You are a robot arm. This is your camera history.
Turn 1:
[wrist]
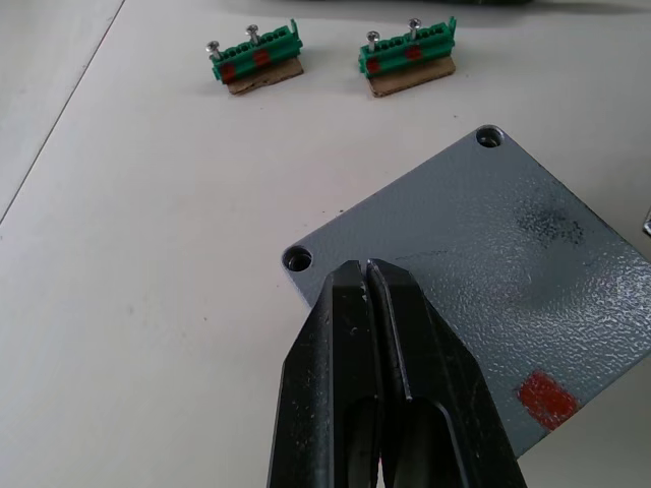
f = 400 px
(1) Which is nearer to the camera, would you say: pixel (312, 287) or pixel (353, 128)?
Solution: pixel (312, 287)
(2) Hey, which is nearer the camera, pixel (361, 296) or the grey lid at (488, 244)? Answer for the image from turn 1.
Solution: pixel (361, 296)
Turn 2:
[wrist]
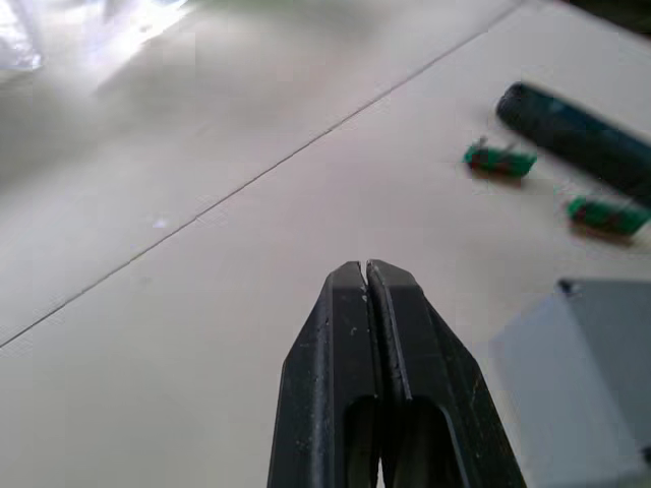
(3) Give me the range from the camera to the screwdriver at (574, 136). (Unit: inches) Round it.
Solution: 11in
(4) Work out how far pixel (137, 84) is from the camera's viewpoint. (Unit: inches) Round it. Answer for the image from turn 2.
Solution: 11in
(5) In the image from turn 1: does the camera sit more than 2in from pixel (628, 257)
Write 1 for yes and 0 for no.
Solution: 1
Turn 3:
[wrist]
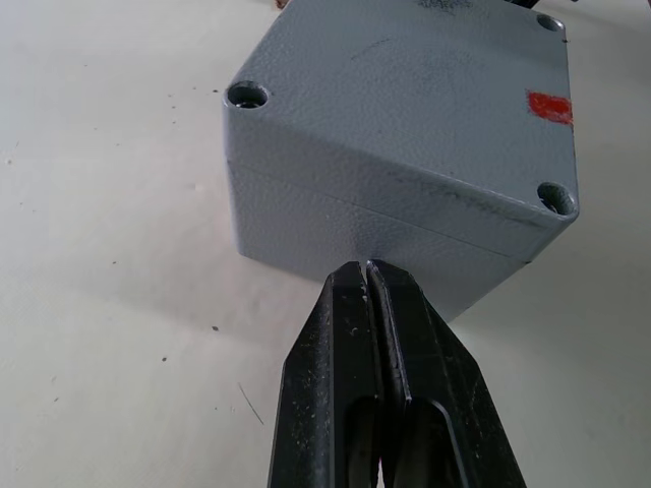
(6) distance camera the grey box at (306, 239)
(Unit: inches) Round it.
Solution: 4in
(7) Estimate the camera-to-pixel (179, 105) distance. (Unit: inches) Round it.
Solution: 6in
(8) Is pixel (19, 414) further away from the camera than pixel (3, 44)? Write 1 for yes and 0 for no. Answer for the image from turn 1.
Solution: 0
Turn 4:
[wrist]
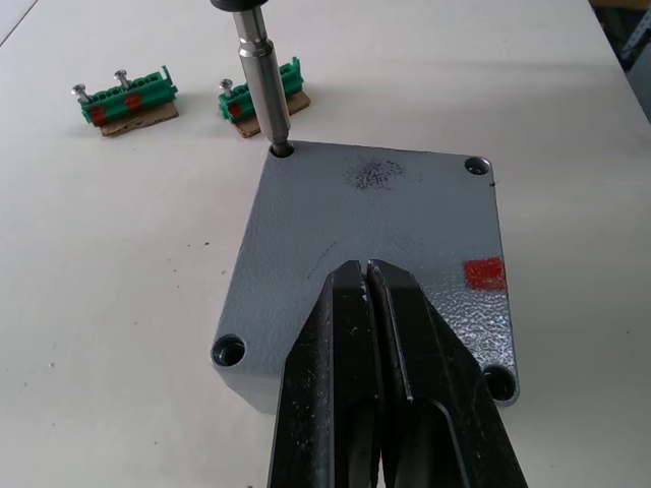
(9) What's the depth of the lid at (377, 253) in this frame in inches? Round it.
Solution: 4in
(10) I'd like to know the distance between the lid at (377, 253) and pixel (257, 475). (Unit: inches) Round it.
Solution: 3in
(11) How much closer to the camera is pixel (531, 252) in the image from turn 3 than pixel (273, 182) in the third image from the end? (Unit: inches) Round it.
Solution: 6in
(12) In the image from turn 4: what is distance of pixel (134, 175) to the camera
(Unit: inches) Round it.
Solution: 8in
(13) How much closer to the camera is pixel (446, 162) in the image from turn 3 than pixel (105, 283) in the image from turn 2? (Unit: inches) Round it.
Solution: 5in
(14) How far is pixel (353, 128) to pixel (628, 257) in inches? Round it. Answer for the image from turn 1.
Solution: 5in
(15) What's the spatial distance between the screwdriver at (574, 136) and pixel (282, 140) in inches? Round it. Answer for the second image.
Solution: 8in
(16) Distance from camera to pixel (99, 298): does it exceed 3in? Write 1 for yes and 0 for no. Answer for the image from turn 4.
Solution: 1
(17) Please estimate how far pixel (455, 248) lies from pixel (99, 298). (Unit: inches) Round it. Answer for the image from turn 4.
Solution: 6in
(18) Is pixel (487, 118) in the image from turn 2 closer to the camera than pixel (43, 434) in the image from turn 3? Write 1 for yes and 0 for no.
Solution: 0
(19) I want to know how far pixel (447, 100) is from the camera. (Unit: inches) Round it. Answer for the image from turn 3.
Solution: 3in
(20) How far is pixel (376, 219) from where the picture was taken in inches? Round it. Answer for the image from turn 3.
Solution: 3in
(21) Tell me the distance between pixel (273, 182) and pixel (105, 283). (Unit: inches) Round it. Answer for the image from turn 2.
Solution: 4in
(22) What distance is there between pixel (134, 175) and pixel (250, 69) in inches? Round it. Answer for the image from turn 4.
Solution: 5in
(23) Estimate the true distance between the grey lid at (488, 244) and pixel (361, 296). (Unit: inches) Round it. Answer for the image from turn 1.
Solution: 2in
